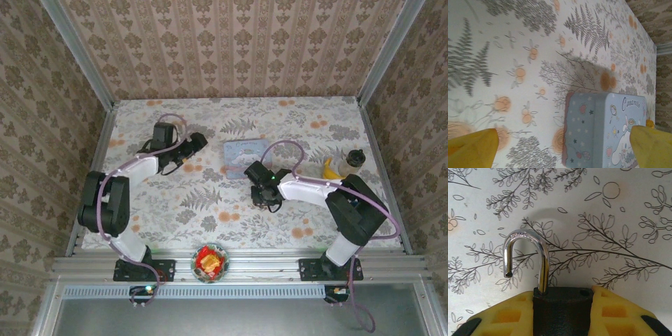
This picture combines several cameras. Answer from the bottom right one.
The separation between the fingertips and the padlock located at (563,311) measures 16 millimeters.
